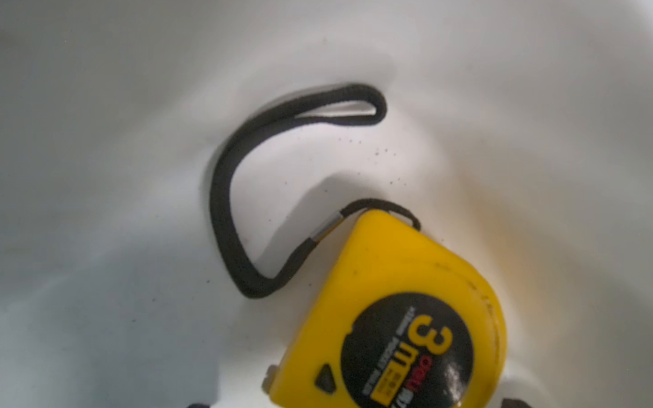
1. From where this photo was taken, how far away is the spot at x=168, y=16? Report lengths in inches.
3.5 in
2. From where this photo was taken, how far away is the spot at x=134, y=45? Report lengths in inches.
3.5 in
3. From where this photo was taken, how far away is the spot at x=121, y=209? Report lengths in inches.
3.7 in
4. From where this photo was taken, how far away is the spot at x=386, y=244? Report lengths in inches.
2.9 in
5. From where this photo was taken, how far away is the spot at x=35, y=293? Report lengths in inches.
3.8 in
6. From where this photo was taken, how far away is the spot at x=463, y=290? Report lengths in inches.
2.7 in
